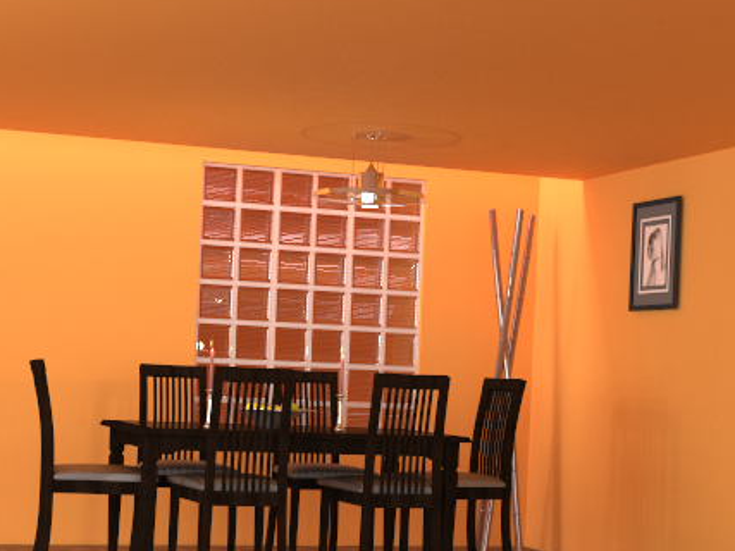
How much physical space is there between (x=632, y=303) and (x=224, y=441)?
2155 mm

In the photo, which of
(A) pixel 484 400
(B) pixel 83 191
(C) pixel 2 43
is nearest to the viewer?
(C) pixel 2 43

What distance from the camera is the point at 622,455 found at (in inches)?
257

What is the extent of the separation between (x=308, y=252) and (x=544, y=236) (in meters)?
1.16

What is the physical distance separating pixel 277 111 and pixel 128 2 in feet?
5.15

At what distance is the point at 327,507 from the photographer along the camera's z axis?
5.64 metres

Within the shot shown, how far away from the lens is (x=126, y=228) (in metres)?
6.69

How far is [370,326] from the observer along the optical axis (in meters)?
7.09

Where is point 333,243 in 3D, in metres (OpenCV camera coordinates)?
(-0.16, -0.14, 7.05)

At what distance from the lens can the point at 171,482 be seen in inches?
215

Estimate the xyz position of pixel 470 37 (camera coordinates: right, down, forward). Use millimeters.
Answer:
(277, -643, 4200)

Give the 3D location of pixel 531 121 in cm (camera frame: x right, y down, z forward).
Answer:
(58, -54, 550)

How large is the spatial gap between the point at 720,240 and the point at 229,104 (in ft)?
6.54

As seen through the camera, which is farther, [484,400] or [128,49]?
[484,400]

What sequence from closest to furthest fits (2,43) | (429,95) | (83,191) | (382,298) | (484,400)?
(2,43)
(429,95)
(484,400)
(83,191)
(382,298)

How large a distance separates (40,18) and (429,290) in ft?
11.0

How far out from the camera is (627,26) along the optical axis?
4024mm

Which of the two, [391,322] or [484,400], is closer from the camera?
[484,400]

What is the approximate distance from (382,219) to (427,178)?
0.30 m

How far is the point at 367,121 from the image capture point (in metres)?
5.62

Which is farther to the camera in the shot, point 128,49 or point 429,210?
point 429,210

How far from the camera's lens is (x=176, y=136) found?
614 cm

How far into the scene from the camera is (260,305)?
6.92 metres
